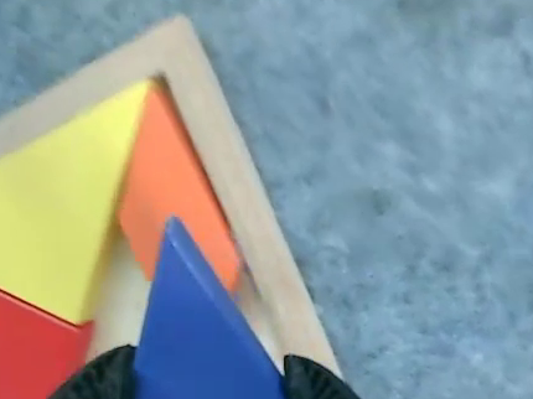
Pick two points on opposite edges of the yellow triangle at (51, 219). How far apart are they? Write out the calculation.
Actual size ≈ 4.4 cm
Edge pixels: (14, 152), (95, 297)
Size in the image = √((95 - 14)² + (297 - 152)²) = 166 px
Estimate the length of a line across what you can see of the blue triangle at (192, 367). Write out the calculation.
Actual size ≈ 3.1 cm
Edge pixels: (137, 355), (282, 387)
Size in the image = √((282 - 137)² + (387 - 355)²) = 148 px
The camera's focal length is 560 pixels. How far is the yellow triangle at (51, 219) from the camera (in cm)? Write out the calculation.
Depth = focal length × actual size / size in the image = 560 × 4.4 / 166 = 14.8 cm
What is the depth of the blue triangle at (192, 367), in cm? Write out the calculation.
Depth = focal length × actual size / size in the image = 560 × 3.1 / 148 = 11.7 cm
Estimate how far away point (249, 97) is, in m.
0.139
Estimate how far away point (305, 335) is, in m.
0.141
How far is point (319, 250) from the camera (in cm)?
14.3
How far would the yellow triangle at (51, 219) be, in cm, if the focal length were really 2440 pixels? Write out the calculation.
Depth = focal length × actual size / size in the image = 2440 × 4.4 / 166 = 64.7 cm
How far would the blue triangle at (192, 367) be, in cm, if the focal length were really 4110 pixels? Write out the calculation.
Depth = focal length × actual size / size in the image = 4110 × 3.1 / 148 = 86.1 cm
